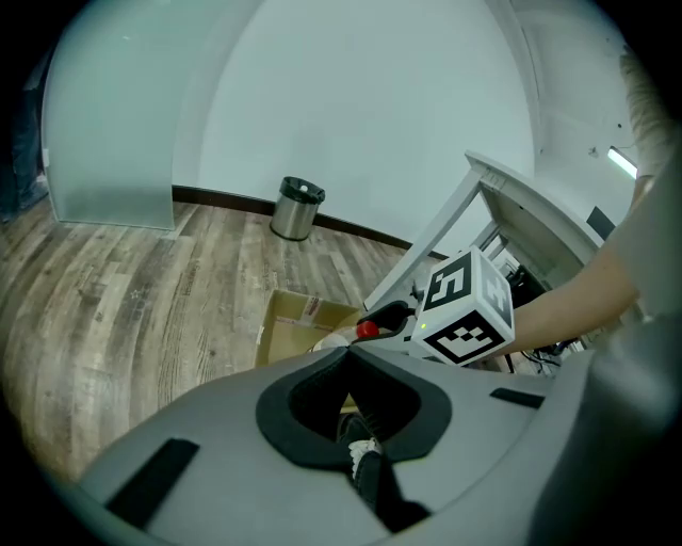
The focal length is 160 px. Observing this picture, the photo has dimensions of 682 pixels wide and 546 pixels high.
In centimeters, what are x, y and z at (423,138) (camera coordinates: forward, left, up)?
(90.2, -58.0, 97.1)

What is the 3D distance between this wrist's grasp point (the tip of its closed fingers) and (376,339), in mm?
101

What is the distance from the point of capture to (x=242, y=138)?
0.597 meters

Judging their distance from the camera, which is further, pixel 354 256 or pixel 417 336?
pixel 354 256

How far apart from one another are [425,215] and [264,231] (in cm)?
149.3

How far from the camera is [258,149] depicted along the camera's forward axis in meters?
0.675

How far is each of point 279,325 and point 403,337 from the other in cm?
43.8

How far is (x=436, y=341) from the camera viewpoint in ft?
0.389

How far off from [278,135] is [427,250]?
91.4 centimetres

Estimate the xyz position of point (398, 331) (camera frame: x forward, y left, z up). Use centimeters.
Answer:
(18.4, -6.6, -7.3)

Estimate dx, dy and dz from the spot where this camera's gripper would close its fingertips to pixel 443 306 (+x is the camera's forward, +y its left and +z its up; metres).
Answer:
(0.008, -0.074, 0.024)

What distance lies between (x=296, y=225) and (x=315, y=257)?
0.205 m

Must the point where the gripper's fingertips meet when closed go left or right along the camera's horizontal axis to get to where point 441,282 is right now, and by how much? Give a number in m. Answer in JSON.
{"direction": "right", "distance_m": 0.088}

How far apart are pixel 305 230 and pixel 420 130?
1078 mm

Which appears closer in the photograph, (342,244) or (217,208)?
(217,208)

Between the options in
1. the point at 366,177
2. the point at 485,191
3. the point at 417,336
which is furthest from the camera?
the point at 366,177

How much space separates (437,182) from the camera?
124.4 centimetres

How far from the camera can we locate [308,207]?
791mm

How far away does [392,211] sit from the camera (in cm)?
132.9

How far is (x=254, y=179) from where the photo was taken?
2.556 feet

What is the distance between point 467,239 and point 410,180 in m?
1.676

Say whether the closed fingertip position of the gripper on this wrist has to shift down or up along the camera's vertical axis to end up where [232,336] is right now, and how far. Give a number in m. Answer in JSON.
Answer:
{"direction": "down", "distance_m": 0.142}

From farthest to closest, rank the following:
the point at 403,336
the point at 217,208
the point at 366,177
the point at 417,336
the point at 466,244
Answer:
the point at 466,244
the point at 366,177
the point at 217,208
the point at 403,336
the point at 417,336

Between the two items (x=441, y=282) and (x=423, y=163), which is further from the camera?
(x=423, y=163)

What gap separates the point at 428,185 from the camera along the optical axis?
123.1 centimetres

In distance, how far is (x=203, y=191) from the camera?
678mm

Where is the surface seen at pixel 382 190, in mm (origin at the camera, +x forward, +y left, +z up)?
(1143, -293, 622)
